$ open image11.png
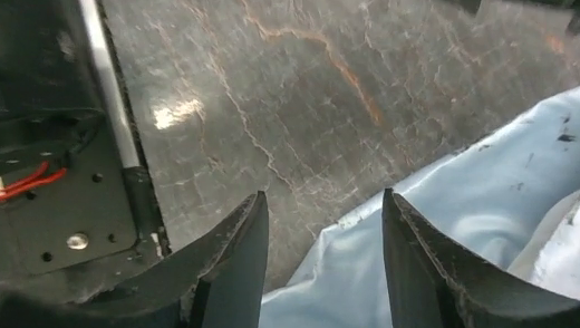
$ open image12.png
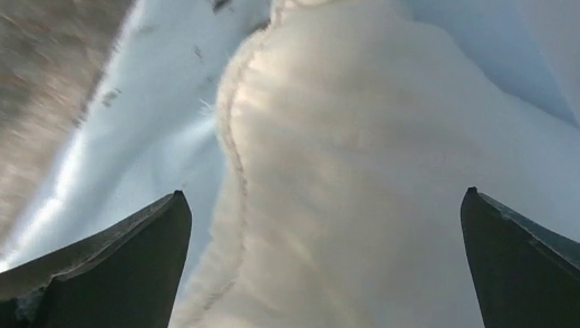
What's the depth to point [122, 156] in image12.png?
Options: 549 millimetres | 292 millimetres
292 millimetres
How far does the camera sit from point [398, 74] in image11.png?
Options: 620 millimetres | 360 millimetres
360 millimetres
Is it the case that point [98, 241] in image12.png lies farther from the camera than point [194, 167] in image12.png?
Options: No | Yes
No
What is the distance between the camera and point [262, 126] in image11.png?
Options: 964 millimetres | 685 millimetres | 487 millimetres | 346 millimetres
346 millimetres
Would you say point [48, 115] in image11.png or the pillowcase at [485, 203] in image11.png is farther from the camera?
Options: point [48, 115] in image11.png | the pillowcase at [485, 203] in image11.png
the pillowcase at [485, 203] in image11.png
